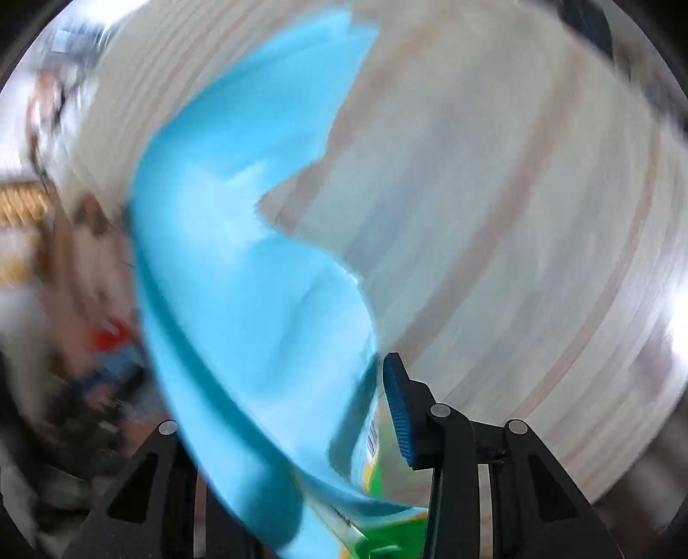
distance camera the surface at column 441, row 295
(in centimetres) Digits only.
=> 13.5
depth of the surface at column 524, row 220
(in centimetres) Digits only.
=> 11.5
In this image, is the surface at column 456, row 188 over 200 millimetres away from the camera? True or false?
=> false
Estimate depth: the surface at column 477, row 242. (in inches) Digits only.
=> 4.9
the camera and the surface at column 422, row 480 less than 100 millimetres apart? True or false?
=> false
